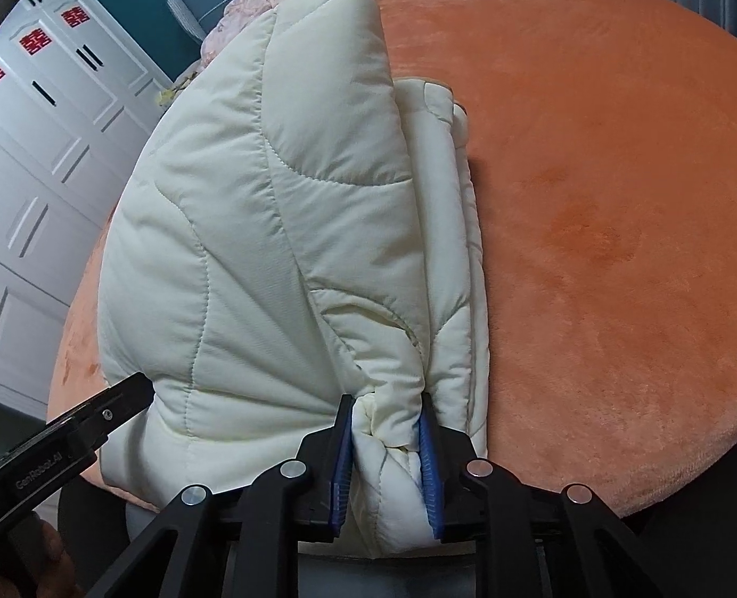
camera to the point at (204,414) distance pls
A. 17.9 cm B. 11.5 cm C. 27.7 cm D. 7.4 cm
B. 11.5 cm
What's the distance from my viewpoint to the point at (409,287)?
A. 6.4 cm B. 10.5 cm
B. 10.5 cm
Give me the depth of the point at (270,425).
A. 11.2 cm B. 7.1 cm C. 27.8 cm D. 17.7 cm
A. 11.2 cm
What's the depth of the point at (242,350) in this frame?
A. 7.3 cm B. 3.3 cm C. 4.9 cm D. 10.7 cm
D. 10.7 cm
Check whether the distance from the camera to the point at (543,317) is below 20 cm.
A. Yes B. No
A. Yes
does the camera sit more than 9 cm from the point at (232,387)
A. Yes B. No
A. Yes
